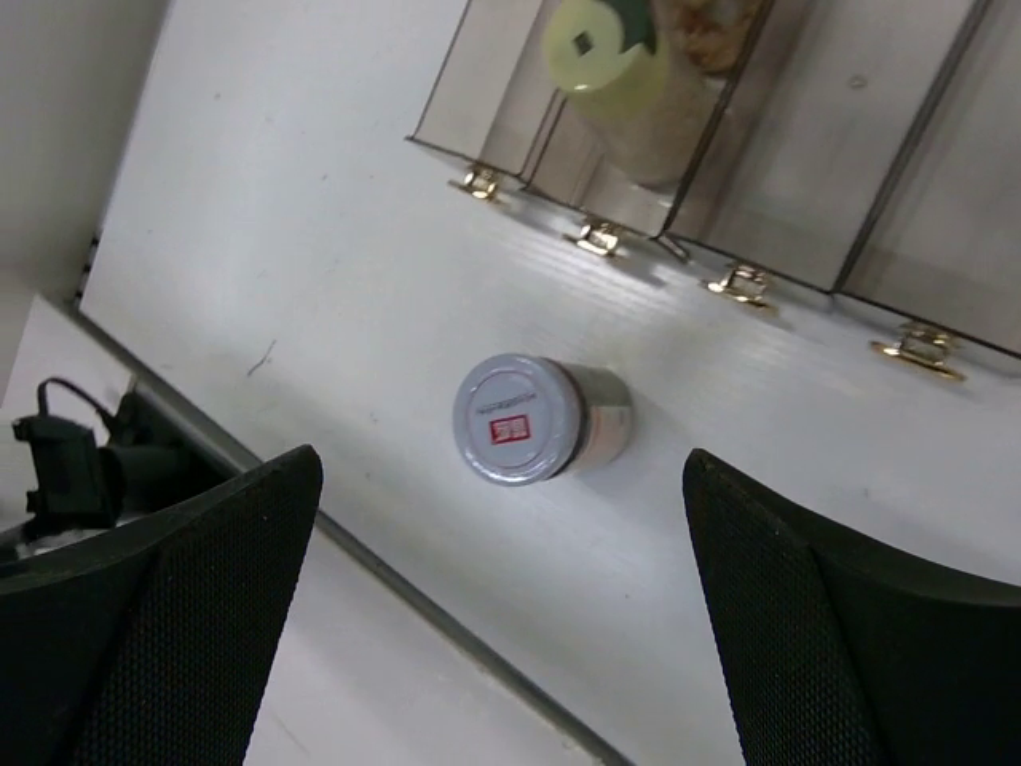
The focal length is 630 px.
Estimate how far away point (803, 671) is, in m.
0.083
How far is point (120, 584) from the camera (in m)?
0.076
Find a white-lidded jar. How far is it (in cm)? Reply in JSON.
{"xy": [536, 418], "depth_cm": 28.1}
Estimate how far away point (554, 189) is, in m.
0.384
